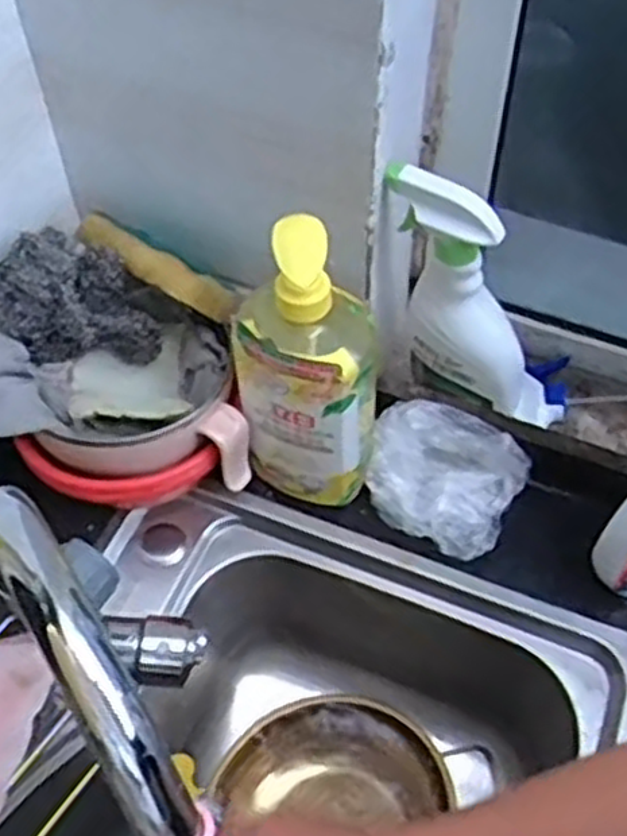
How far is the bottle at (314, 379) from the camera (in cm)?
65.5
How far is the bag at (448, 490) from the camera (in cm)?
73.7
